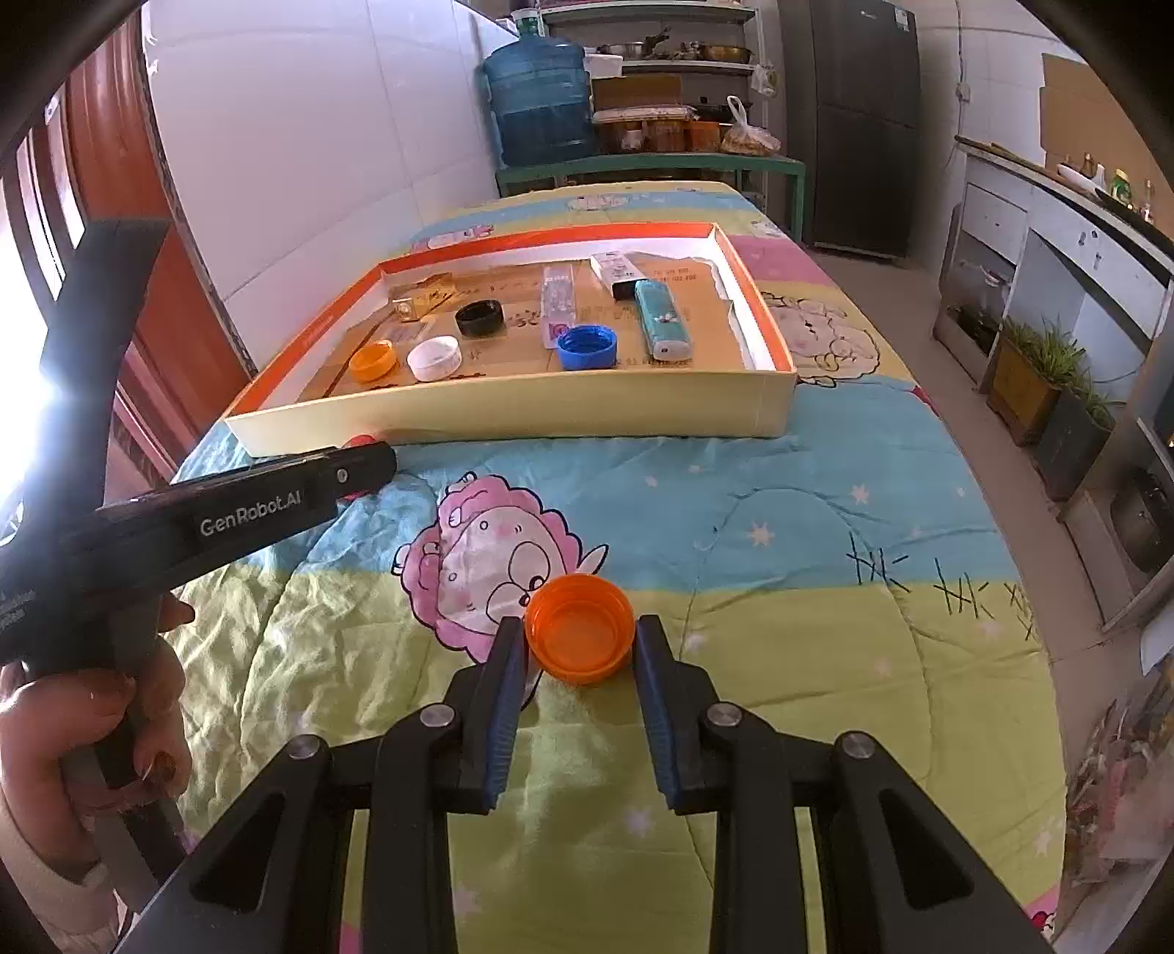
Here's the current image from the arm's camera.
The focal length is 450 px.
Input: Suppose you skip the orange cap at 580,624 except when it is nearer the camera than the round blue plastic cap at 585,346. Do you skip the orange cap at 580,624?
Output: no
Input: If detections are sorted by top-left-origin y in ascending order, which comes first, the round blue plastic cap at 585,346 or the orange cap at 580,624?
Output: the round blue plastic cap
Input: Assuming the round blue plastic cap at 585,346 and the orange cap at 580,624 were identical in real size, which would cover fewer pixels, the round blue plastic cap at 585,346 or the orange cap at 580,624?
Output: the round blue plastic cap
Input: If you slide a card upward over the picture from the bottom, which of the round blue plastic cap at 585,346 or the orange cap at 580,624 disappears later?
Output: the round blue plastic cap
